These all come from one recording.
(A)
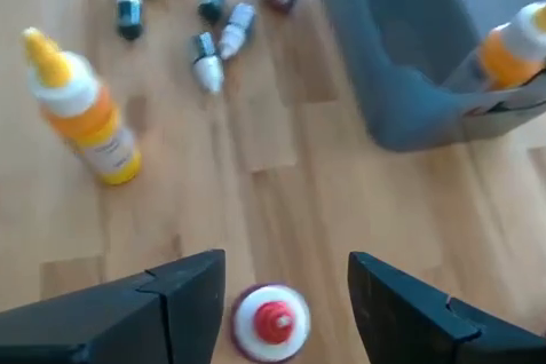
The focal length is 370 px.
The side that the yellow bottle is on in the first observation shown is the left.
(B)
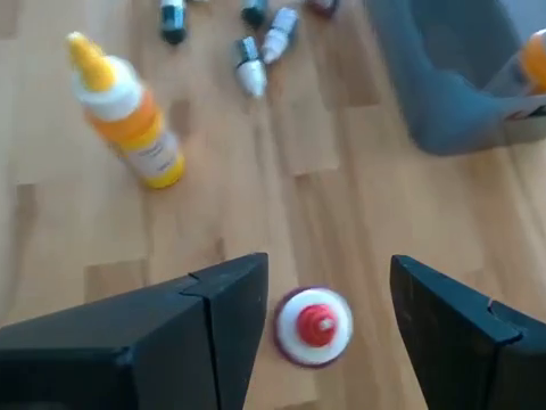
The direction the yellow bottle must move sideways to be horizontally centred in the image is right.
